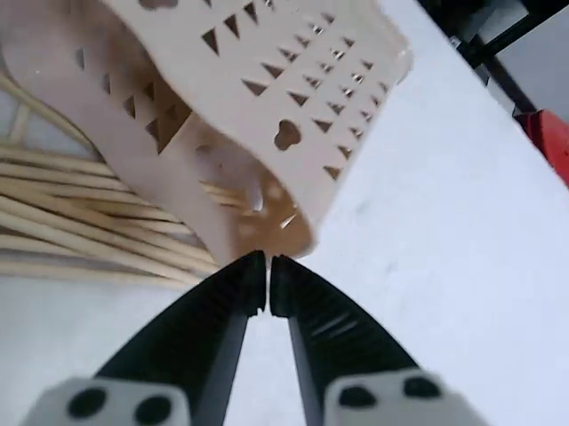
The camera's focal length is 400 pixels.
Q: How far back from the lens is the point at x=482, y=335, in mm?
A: Roughly 309 mm.
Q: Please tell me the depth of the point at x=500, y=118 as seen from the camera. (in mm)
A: Roughly 438 mm.
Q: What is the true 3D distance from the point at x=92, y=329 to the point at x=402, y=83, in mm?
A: Roughly 313 mm.
